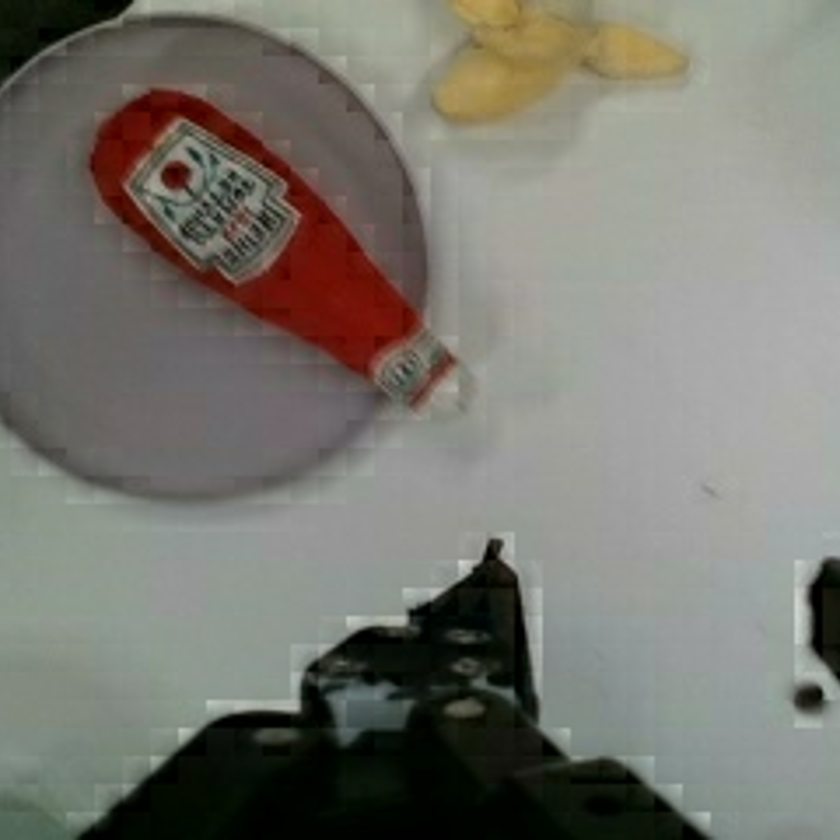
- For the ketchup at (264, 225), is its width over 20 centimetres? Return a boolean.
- False
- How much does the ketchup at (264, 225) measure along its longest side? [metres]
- 0.203 metres
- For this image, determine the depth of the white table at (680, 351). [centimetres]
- 55.6 centimetres
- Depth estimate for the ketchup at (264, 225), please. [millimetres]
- 484 millimetres
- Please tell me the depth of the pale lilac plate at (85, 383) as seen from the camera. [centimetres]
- 51.2 centimetres
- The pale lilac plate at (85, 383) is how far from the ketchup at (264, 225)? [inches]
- 4.6 inches
